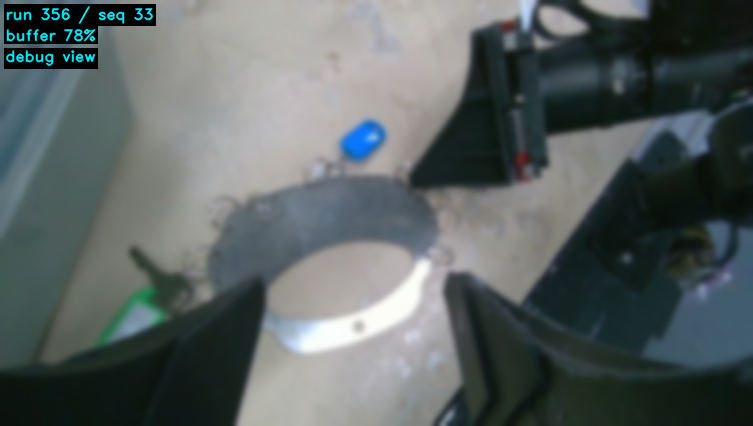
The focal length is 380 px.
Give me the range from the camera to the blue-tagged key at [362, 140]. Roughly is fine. 12 inches from the camera.
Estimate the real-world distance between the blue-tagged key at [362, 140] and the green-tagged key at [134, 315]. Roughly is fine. About 8 inches apart.
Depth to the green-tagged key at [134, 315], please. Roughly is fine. Roughly 9 inches from the viewpoint.
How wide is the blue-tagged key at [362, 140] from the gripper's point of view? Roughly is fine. I'd put it at 1 inch.
